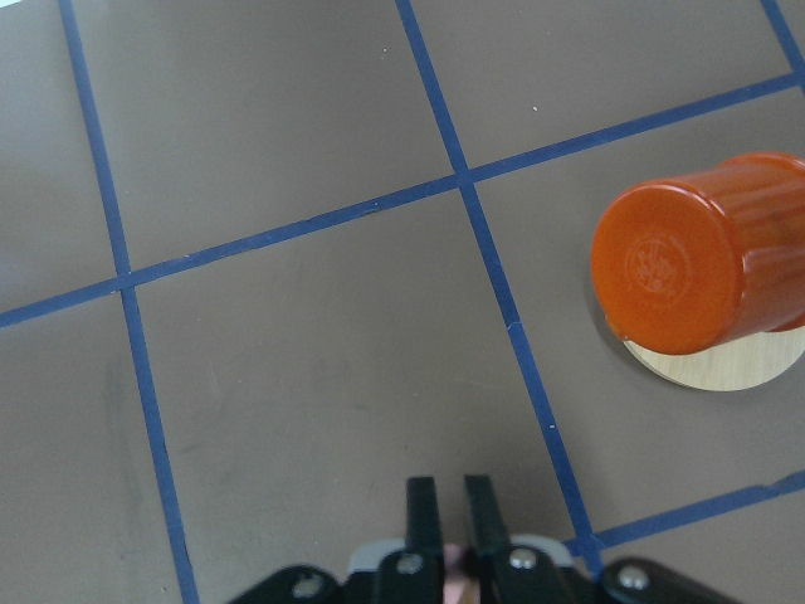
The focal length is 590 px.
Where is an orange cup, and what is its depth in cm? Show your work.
Position in the image: (705, 271)
Endpoints: (686, 175), (729, 339)
Apparent span = sqrt((729 - 686)**2 + (339 - 175)**2) = 170 px
True span ~ 6.0 cm
Distance from the camera = focal length * true span / apparent span = 590 * 6.0 / 170 = 20.8 cm
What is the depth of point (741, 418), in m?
0.350
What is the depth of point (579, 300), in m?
0.369
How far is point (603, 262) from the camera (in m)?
0.238
